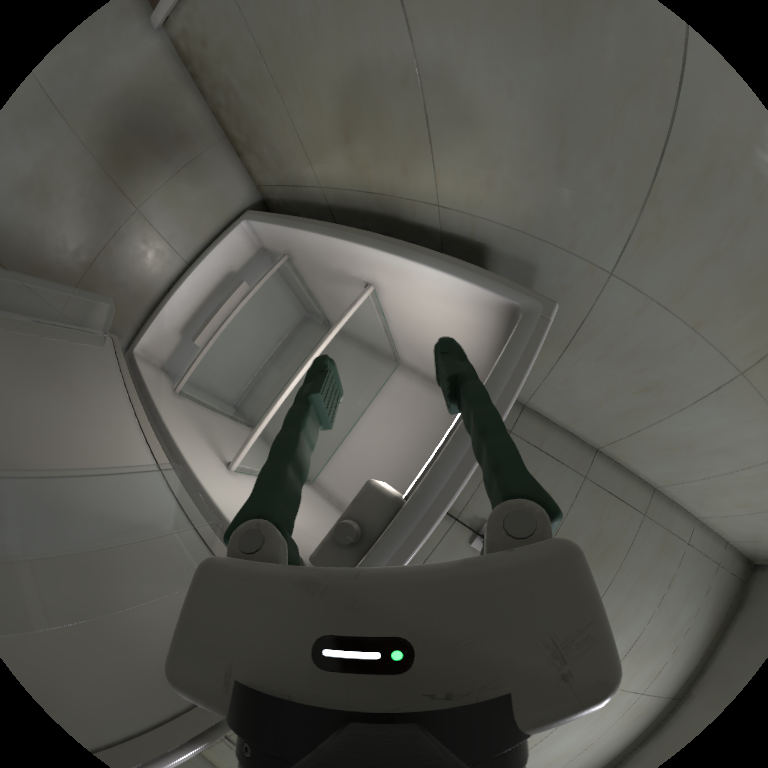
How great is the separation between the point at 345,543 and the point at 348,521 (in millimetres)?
27

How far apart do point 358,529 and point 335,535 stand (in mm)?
28

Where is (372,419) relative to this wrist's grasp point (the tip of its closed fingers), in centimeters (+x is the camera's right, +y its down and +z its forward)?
(-3.5, 11.2, 64.8)

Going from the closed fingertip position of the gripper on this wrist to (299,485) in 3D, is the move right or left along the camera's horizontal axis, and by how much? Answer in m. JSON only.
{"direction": "left", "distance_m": 0.038}

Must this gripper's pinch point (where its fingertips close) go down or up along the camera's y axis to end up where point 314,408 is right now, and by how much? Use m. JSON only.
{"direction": "down", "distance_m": 0.021}

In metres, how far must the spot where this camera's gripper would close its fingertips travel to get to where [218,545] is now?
0.269

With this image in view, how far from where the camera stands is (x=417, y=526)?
273 mm

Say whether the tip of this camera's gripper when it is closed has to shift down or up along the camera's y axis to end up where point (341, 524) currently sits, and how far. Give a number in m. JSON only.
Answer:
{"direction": "down", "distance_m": 0.169}

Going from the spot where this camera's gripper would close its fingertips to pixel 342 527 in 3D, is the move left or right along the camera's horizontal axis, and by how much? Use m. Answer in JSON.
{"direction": "left", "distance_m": 0.049}

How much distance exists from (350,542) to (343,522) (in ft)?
0.082

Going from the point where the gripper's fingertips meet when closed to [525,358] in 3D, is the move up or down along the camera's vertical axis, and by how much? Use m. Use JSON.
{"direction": "up", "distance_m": 0.023}

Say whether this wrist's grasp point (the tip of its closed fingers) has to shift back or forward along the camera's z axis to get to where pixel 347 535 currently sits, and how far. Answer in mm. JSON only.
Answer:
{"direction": "forward", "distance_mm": 112}

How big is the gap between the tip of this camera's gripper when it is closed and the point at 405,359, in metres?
0.656

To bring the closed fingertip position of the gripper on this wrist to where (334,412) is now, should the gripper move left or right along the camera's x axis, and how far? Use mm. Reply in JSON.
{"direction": "left", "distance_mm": 30}

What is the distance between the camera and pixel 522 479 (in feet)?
0.253

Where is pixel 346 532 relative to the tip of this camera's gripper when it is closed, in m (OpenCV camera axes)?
(-0.044, 0.177, 0.114)

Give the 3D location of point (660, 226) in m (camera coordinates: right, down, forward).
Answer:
(0.331, -0.189, 0.185)

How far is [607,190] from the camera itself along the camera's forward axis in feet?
0.678

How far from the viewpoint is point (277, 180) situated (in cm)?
57.8

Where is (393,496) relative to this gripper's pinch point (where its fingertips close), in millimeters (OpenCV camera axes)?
(9, 140, 137)
